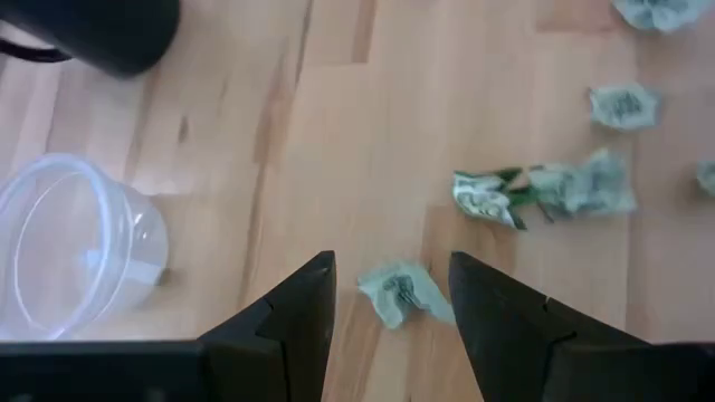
Question: How far does the hand have to reach forward to get level with the black mug?
Answer: The fingertips would draw even with the black mug after a forward move of 16.2 cm.

Question: How far must I translate sideways so my jaws align with the black mug?
Answer: Measured left/right from the fingertips, the black mug sits 17.5 cm left.

Question: In the wrist camera, up or down from the end effector centerline, how far is the black mug?
Answer: Looking through the wrist camera, the vertical separation between the gripper's forward line and the black mug is 8.1 cm up.

